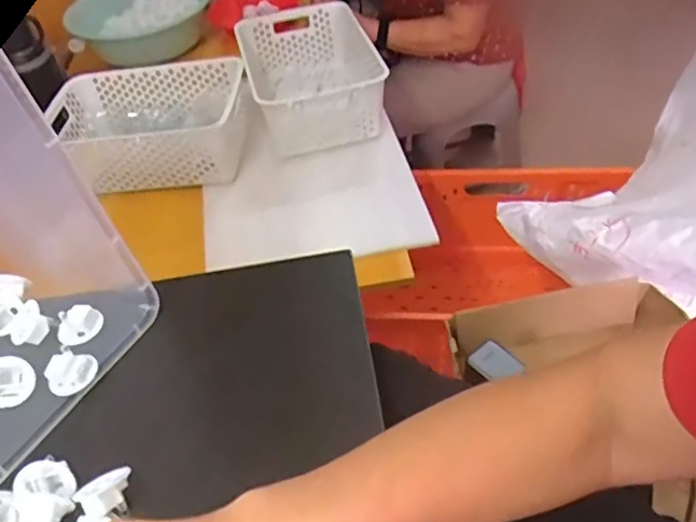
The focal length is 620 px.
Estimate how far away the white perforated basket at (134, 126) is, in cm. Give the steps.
Edges: (47, 121), (245, 101)
Physical size ≈ 32.7 cm
Size in pixels = √((245 − 47)² + (121 − 101)²) = 199 px
Depth = focal length × physical size / size in pixels = 620 × 32.7 / 199 = 101.9 cm
